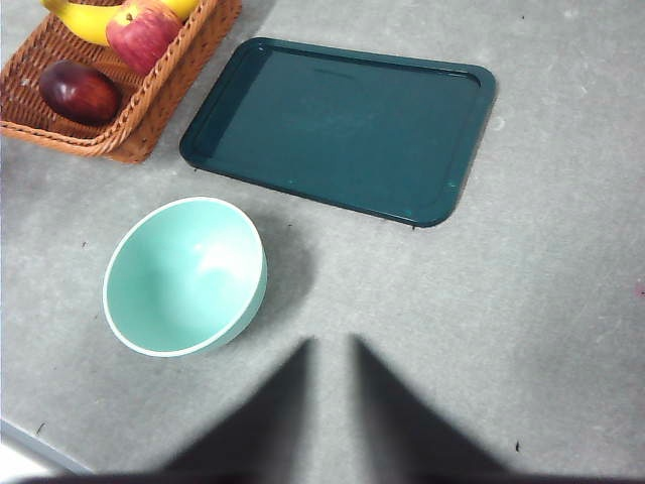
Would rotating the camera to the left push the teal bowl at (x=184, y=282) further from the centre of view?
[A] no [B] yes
A
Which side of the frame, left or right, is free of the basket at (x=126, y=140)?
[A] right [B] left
A
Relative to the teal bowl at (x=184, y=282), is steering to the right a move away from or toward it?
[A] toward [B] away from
B
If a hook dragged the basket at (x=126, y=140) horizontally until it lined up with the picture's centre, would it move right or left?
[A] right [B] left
A
